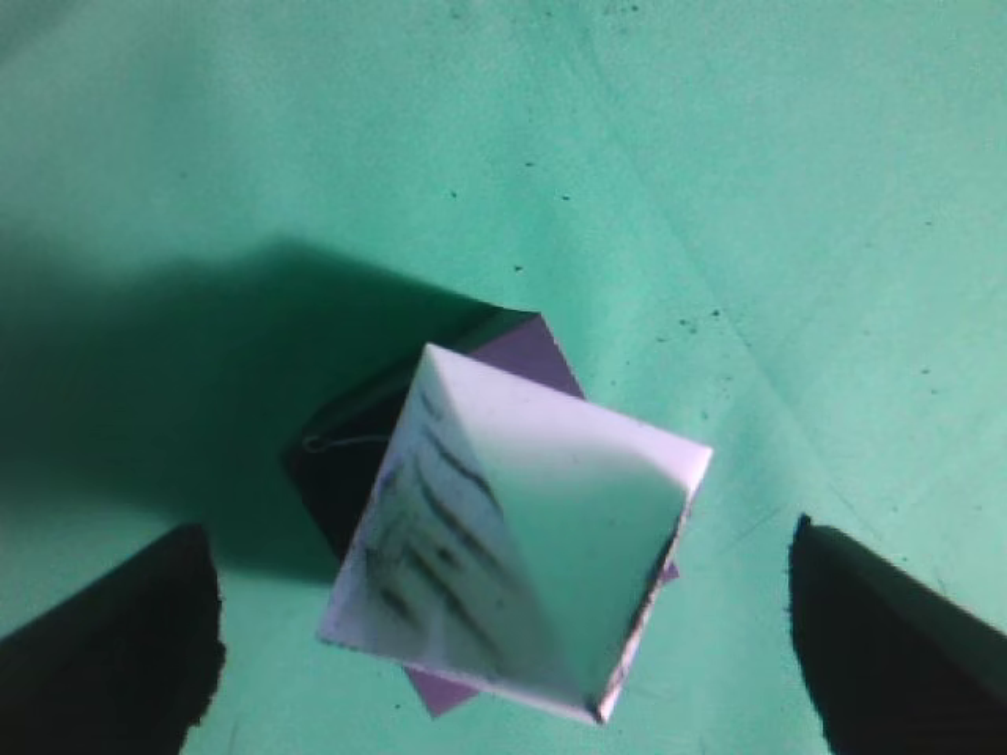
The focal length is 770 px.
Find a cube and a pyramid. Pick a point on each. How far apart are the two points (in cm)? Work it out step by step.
Cube: at (339, 456), depth ≈ 16.1 cm
Pyramid: at (520, 537), depth ≈ 12.3 cm
Offset in the image plane ≈ 3.8 cm
Depth offset = 16.1 - 12.3 = 3.8 cm
Distance = √(offset in the image plane² + depth offset²) = √(3.8² + 3.8²) = 5.4 cm
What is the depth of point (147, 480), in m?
0.217
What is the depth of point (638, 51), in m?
0.225
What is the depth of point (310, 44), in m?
0.216
